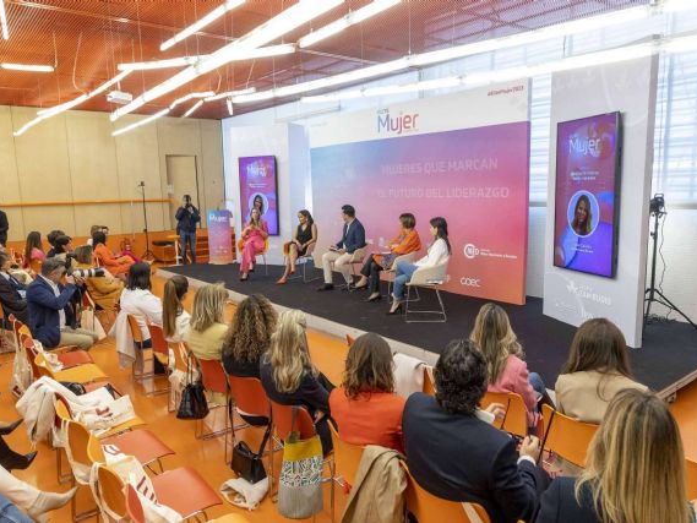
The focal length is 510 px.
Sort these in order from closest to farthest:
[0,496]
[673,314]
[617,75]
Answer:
[0,496], [617,75], [673,314]

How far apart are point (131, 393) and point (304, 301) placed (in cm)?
298

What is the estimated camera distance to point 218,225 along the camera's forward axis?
35.5 feet

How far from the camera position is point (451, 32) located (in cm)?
726

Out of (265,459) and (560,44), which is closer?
(265,459)

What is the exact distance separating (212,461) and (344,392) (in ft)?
5.59

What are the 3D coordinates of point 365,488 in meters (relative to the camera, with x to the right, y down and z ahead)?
(0.06, 0.85, 1.92)

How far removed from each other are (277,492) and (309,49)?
21.9 ft

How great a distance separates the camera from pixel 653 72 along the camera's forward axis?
14.7 feet

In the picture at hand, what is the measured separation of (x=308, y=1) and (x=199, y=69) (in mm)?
2137

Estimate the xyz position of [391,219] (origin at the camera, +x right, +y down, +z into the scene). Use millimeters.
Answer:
(705, -684, 8365)

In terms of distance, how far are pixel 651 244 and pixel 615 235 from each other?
149cm

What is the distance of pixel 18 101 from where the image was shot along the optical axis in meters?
11.9

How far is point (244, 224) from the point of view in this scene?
33.7 feet

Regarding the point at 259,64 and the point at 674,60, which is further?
the point at 259,64

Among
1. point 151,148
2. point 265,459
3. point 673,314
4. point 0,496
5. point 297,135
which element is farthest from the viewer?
point 151,148

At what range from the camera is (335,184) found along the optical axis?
942cm

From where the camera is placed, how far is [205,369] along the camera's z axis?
354 centimetres

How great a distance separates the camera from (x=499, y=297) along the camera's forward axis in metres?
6.91

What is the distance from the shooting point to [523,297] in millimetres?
6722

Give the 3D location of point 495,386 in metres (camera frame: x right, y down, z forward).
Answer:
(0.82, 0.69, 2.83)

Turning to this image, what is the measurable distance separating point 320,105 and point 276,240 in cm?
324
